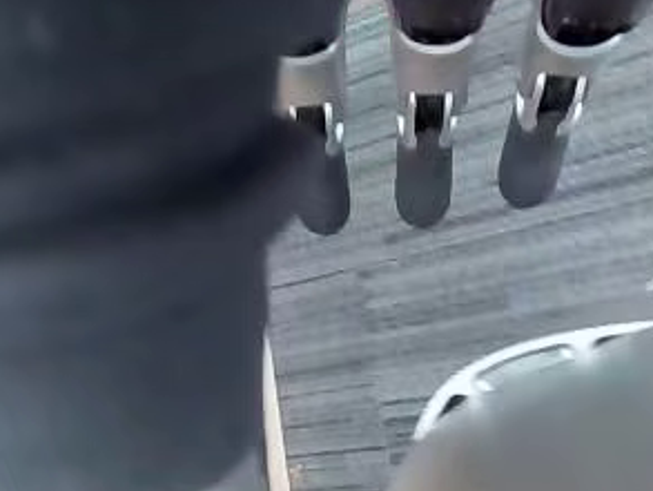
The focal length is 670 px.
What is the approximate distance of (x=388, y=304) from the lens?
2.221ft

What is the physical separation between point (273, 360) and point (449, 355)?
0.20m

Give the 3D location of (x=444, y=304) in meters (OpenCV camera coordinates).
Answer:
(0.114, 0.058, 0.651)

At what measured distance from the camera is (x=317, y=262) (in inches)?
28.40

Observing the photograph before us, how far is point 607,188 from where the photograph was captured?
1.966 ft

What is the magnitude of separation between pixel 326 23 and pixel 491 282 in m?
0.59

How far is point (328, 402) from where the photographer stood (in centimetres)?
69.4

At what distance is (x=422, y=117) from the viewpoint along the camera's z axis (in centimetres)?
18.9

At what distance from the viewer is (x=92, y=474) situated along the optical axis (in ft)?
0.17

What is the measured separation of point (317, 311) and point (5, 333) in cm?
67.2

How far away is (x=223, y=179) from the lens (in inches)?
2.07

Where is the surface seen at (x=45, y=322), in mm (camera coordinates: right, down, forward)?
(-19, 5, 45)

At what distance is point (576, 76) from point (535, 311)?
0.48m

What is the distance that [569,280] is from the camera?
0.60 m

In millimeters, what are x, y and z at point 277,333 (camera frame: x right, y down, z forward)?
(-55, 97, 733)

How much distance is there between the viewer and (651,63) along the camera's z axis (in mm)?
597

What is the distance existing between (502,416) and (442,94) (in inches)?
3.22
